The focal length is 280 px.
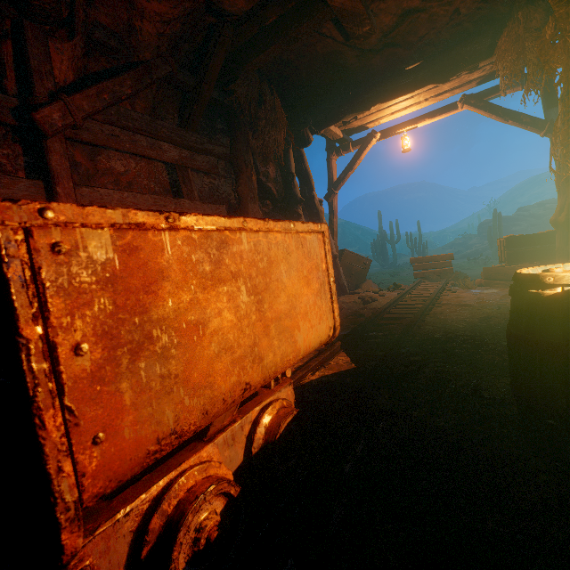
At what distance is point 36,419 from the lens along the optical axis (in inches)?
23.3

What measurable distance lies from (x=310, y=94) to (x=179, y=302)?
223 inches

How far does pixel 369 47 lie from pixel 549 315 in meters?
4.73

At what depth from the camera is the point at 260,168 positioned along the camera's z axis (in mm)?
5660

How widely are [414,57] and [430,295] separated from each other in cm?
427

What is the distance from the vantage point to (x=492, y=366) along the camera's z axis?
252 cm

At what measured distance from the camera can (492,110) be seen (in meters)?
6.08

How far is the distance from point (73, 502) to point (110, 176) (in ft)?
12.3

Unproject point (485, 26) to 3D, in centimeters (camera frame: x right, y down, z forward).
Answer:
(294, -379, 418)

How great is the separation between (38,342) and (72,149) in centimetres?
345

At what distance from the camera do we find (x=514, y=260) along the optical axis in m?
6.09

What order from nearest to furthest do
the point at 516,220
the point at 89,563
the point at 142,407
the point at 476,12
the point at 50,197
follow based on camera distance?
1. the point at 142,407
2. the point at 89,563
3. the point at 50,197
4. the point at 476,12
5. the point at 516,220

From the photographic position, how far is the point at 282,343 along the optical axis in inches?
51.6

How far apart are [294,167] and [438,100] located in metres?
3.81

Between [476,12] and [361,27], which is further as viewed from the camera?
[476,12]

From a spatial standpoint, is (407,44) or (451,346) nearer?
(451,346)

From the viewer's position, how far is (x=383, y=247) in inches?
1096

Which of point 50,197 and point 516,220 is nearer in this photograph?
point 50,197

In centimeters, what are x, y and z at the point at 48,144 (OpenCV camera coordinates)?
(-210, -125, 254)

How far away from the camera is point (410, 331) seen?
3.91m

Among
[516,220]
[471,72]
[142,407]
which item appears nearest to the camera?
[142,407]

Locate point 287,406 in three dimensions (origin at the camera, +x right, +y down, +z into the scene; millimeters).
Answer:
(13, 684, 1604)

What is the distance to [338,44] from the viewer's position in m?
4.17
